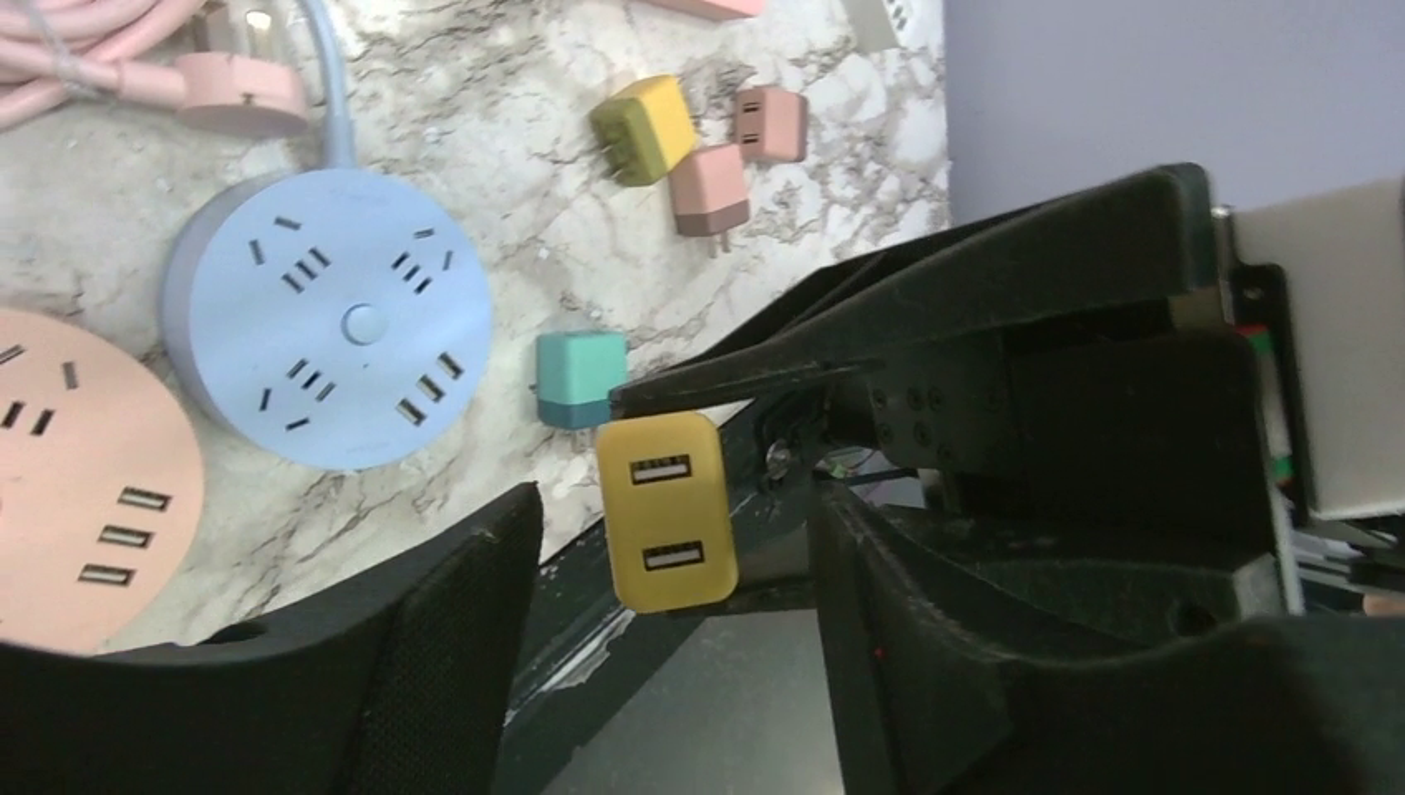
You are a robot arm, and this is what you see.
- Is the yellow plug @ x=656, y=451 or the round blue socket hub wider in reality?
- the round blue socket hub
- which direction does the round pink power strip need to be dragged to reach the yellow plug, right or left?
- right
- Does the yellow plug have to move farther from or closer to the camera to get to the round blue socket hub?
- farther
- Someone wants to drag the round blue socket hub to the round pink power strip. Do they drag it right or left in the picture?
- left
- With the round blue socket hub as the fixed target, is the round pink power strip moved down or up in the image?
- up
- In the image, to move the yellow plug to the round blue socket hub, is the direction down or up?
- up
